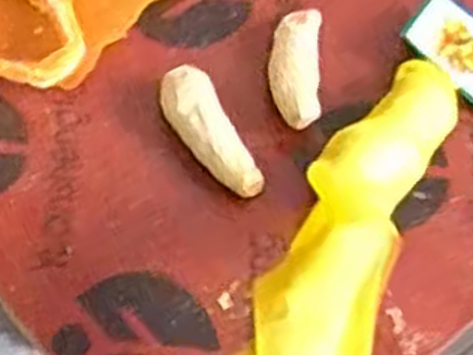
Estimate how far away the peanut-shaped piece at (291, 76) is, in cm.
48.1
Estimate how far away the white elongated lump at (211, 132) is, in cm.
46.7
